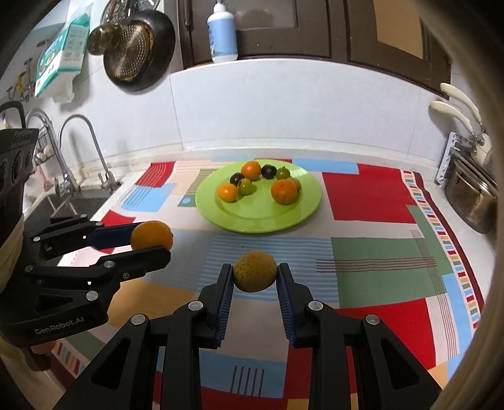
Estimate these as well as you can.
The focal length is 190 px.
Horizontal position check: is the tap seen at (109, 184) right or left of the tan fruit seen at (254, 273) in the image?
Left
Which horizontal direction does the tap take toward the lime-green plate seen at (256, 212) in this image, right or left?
Right
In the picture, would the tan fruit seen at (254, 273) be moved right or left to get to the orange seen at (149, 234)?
Left
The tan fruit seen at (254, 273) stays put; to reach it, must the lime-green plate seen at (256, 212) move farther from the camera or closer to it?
Closer
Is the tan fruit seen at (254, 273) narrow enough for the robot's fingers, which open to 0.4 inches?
No
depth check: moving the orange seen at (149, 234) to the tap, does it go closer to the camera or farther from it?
Farther
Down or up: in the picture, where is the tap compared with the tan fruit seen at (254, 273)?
Up
